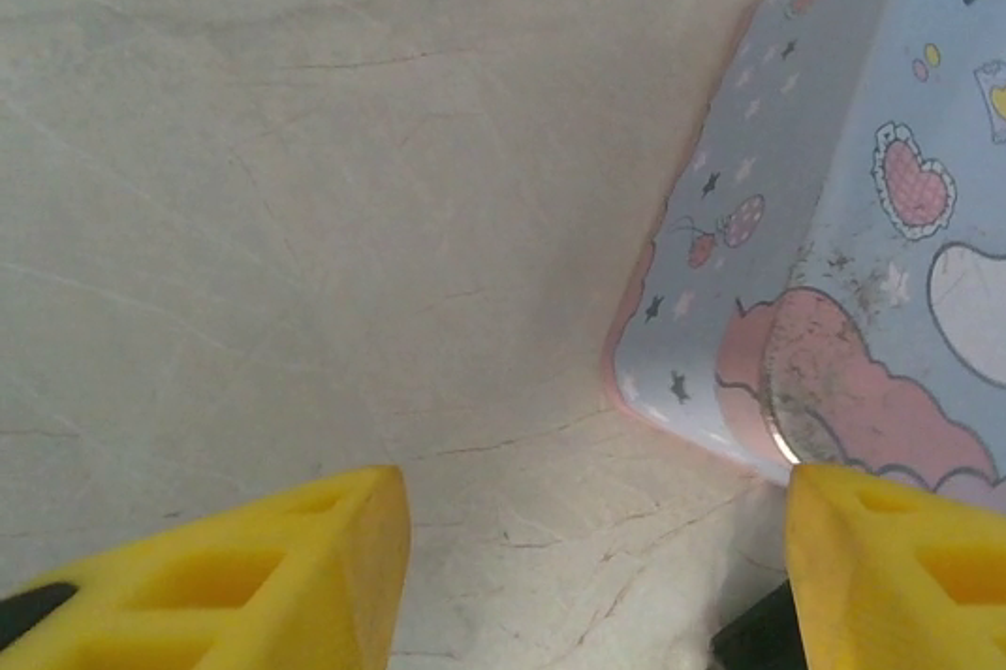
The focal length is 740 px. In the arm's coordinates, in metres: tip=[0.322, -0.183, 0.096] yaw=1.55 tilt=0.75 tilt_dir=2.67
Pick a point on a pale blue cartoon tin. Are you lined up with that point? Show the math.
Pale blue cartoon tin: at (943, 189)
Going straight down, the gripper lands at: (464, 454)
Gap right in the picture ≈ 0.062 m
Gap up in the picture ≈ 0.046 m
Picture right, in the arm's axes = (cos(yaw), sin(yaw)) = (cos(1.55), sin(1.55)) = (0.021, 1.000)
Picture up, in the arm's axes = (-sin(yaw), cos(yaw)) = (-1.000, 0.021)
Move = gap right × picture right + gap up × picture up = 0.062 × (0.021, 1.000) + 0.046 × (-1.000, 0.021) = (-0.045, 0.063) m
Target = tip + move = (0.322, -0.183) + (-0.045, 0.063) = (0.277, -0.120) m
Distance to move = √((-0.045)² + 0.063²) = 0.077 m
Lined up (within 0.02 m)? 0.077 ≥ 0.02, so no
